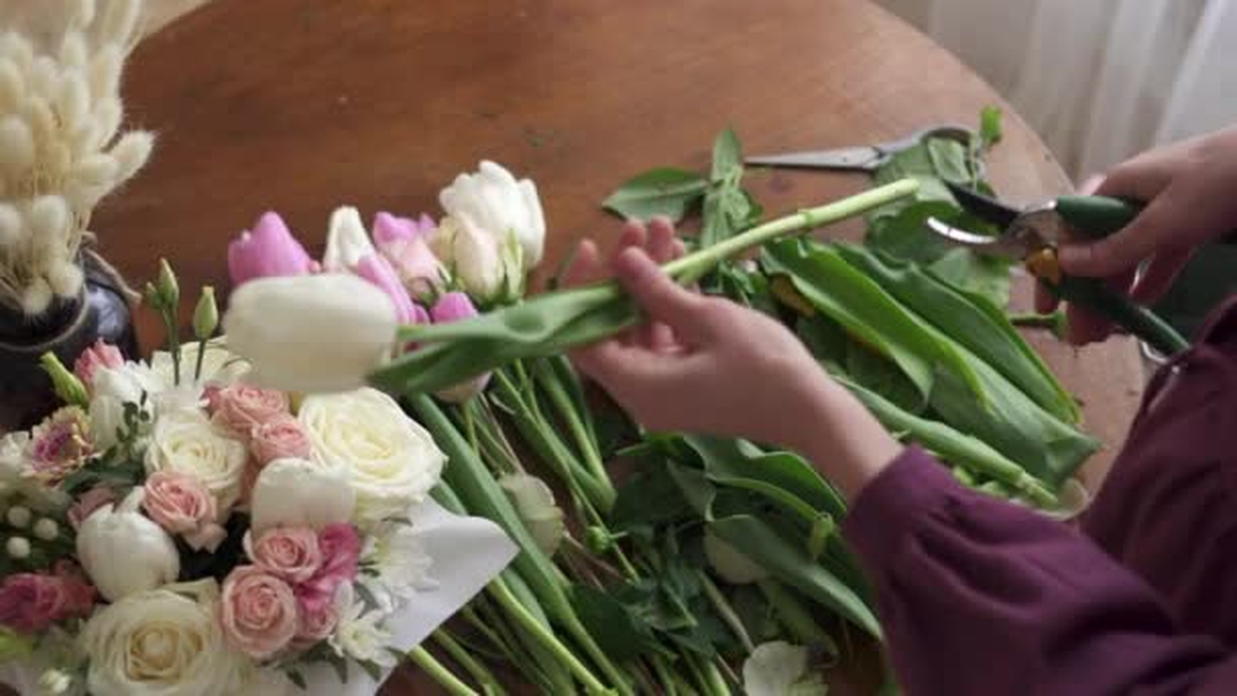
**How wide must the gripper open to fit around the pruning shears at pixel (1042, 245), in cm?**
5cm

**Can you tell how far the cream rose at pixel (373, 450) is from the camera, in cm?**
94cm

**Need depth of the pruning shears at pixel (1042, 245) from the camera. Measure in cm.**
104cm

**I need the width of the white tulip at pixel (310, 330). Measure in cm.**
5cm

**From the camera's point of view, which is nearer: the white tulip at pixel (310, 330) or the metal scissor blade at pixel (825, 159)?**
the white tulip

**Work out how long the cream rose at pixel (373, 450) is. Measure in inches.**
3in

